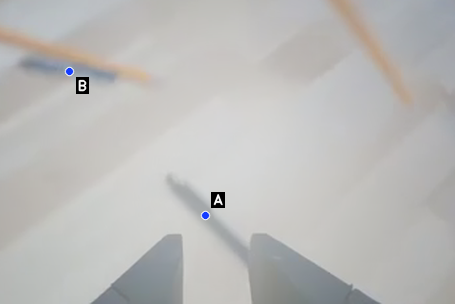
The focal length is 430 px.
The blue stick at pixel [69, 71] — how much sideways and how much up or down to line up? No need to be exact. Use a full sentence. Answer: The alignment correction needed for the blue stick at pixel [69, 71] in the tool frame is 11 centimetres left and 2 centimetres up.
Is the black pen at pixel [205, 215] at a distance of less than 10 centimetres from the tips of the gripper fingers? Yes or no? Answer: no
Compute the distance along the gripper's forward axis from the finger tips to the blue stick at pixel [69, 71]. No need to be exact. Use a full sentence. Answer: Along the gripper's pointing direction, the blue stick at pixel [69, 71] lies ahead of the fingertips by 30 centimetres.
